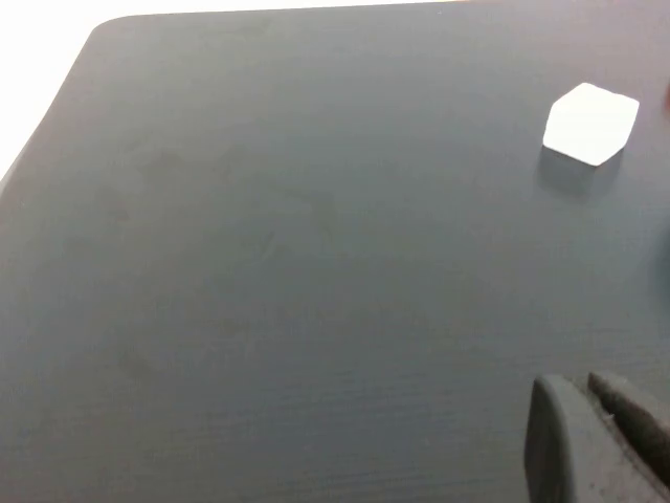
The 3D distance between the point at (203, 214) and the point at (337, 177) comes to 8 cm.
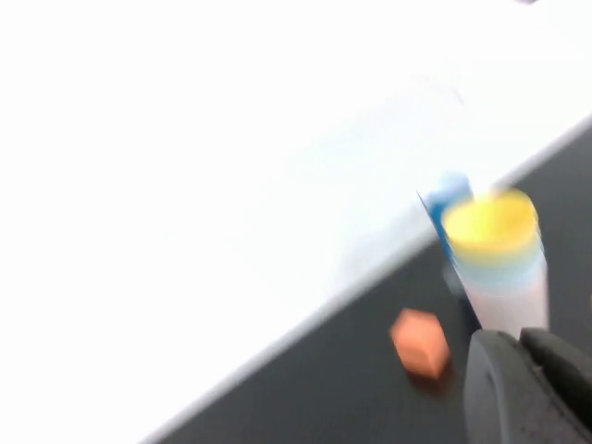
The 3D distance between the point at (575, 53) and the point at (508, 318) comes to 51 cm.
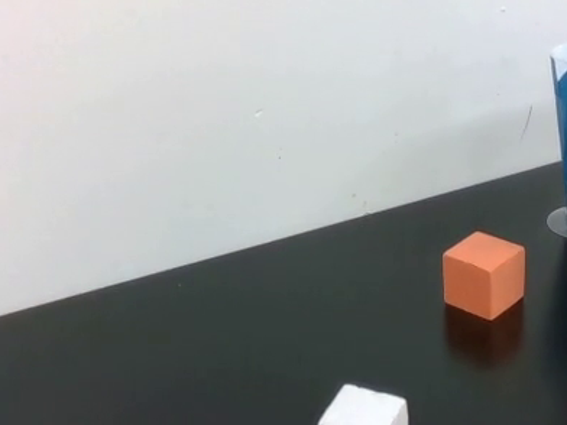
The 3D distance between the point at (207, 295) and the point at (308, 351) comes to 10 cm.
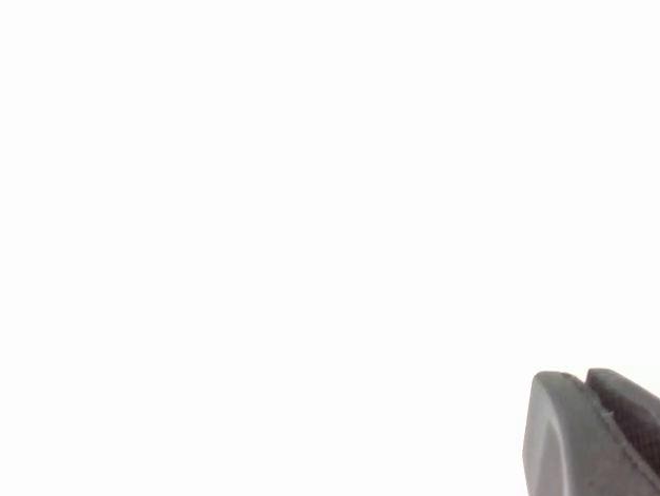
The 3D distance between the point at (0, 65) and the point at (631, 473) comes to 53 cm.
